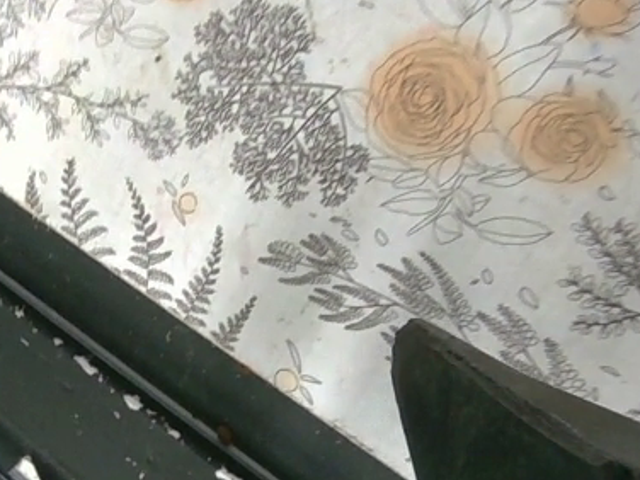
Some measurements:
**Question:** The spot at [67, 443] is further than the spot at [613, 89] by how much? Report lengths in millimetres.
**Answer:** 46 mm.

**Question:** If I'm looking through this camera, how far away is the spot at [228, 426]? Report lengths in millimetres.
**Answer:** 263 mm.

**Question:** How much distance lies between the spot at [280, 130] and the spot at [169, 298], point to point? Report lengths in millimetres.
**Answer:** 73 mm.

